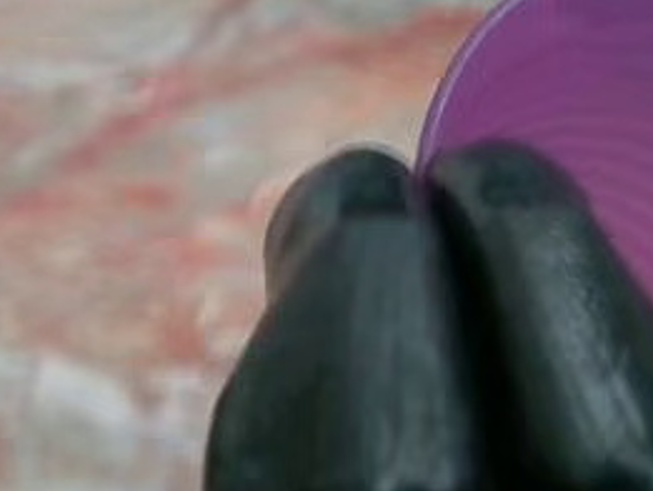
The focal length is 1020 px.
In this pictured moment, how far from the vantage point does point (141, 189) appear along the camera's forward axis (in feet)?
1.52

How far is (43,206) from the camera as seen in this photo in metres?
0.45

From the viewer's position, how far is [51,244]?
0.43 m

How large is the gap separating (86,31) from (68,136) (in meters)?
0.15

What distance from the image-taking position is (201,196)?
0.46 m

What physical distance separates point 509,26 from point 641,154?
33mm

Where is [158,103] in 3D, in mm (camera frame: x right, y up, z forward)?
(-91, 77, 544)

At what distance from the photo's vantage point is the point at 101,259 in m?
0.41

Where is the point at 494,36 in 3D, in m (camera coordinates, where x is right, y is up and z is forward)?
(0.019, 0.024, 0.116)

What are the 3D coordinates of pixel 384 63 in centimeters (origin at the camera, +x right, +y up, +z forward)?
(3.4, 10.5, 58.1)

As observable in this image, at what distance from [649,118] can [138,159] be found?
38.2 cm

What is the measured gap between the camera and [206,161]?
487 mm

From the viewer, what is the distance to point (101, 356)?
14.22 inches

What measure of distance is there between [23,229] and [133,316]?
9.0 cm

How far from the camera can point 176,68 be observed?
58.3 cm

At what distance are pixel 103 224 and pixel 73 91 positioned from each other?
0.493 ft

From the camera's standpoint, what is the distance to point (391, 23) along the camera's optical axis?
635mm

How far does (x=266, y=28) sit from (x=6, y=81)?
165 mm
